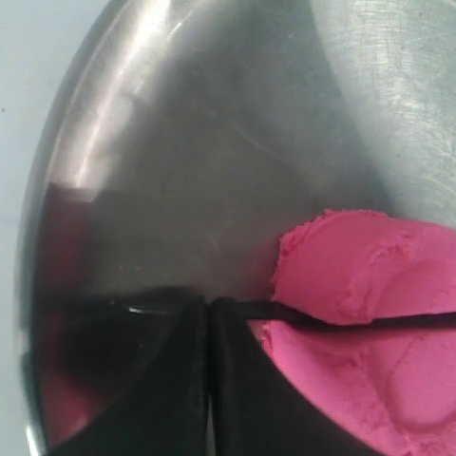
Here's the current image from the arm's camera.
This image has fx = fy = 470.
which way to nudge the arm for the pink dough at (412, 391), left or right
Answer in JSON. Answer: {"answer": "right"}
